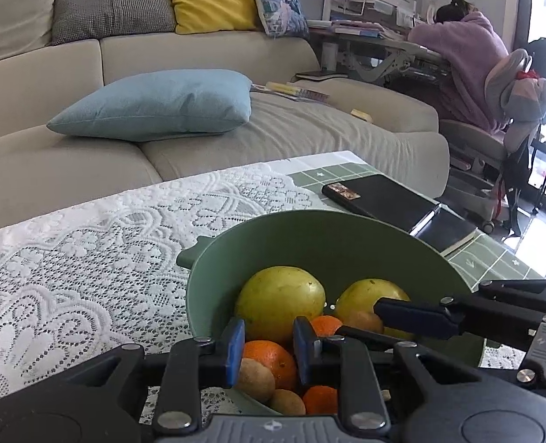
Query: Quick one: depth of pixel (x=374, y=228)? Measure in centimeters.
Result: About 27.4 centimeters
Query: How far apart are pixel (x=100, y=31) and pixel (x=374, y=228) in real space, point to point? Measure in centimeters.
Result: About 119.3 centimeters
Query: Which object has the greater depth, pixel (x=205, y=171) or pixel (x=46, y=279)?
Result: Pixel (x=205, y=171)
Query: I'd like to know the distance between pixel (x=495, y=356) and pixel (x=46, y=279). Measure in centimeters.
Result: About 45.9 centimeters
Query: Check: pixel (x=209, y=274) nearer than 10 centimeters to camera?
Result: No
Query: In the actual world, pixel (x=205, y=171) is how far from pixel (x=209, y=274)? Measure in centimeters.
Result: About 39.7 centimeters
